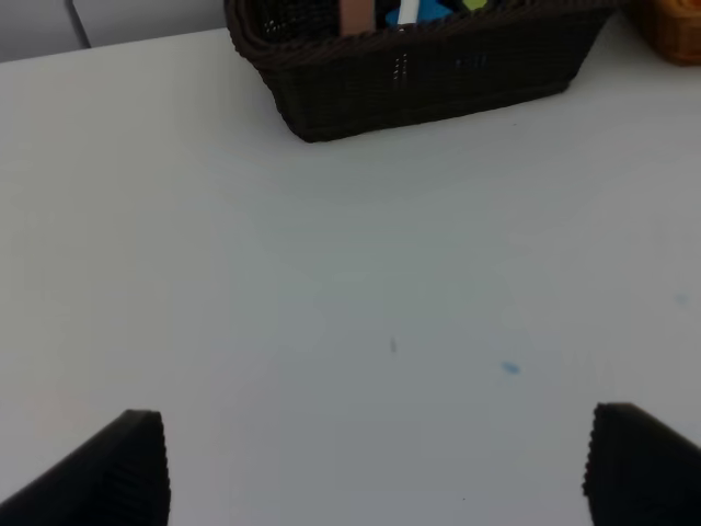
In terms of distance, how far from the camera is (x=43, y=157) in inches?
21.23

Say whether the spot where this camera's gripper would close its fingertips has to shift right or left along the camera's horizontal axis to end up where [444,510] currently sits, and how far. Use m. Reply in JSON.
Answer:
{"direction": "right", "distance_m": 0.044}

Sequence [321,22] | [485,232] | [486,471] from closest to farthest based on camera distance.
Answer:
[486,471]
[485,232]
[321,22]

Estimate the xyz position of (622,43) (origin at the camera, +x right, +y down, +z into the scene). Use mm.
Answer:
(232, -196, 585)

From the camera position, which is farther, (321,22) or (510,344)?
(321,22)

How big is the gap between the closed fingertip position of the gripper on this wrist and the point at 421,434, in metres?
0.270

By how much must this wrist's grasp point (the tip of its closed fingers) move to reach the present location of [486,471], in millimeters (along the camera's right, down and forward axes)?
(69, 82, 245)

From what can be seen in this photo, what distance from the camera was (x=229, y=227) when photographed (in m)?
0.486

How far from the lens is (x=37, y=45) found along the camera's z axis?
63.8 centimetres

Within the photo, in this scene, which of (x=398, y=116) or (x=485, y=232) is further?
(x=398, y=116)

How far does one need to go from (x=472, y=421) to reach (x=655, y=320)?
0.137m

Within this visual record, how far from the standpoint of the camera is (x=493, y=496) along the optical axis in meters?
0.360

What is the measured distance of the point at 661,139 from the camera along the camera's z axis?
0.513 metres

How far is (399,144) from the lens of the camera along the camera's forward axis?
0.528 meters

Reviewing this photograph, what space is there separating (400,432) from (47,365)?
22.7cm

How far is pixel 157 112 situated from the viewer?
565 mm

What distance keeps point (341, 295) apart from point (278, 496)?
13.6 cm

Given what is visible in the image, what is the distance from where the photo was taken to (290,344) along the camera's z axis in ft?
1.390

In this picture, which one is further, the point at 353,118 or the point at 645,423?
the point at 353,118

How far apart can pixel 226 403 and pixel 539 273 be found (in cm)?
22.0

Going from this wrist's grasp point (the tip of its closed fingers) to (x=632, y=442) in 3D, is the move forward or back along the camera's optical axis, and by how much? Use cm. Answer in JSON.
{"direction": "back", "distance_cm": 2.1}

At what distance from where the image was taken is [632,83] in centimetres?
55.3

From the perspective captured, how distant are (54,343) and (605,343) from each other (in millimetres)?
350

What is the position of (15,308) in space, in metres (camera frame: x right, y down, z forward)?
(-0.230, 0.027, 0.454)

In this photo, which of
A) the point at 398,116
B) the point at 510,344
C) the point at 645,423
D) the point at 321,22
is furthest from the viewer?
the point at 321,22

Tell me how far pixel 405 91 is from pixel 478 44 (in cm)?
6.2

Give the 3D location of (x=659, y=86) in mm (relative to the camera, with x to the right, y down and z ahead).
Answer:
(249, -149, 549)
